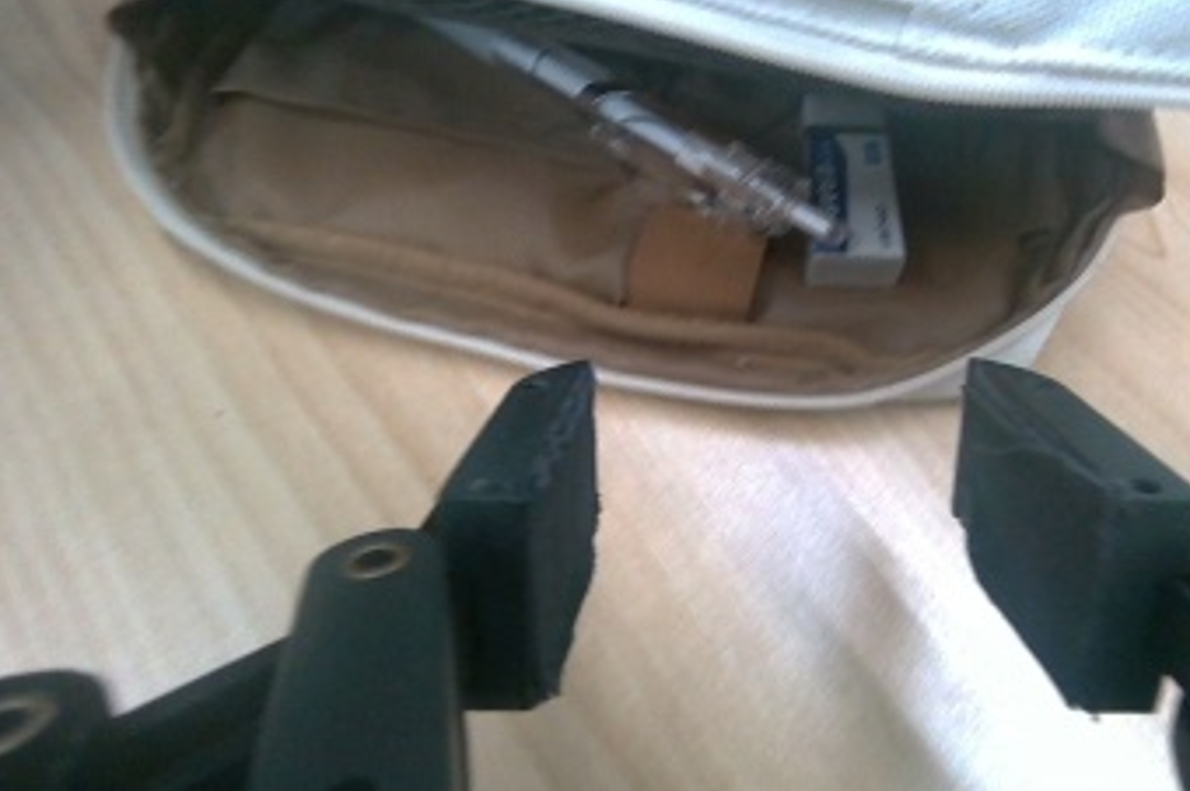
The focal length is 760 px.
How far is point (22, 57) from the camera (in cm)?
21.0
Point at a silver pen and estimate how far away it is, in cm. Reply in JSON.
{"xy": [754, 190], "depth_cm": 16.3}
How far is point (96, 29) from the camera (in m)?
0.214
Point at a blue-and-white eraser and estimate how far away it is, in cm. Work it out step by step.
Position in the image: (852, 166)
Edge pixels: (815, 191), (895, 189)
Size in pixels = √((895 - 815)² + (191 - 189)²) = 80 px
True size ≈ 1.7 cm
Distance = focal length × true size / size in pixels = 760 × 1.7 / 80 = 16.1 cm
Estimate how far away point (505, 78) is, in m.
0.193
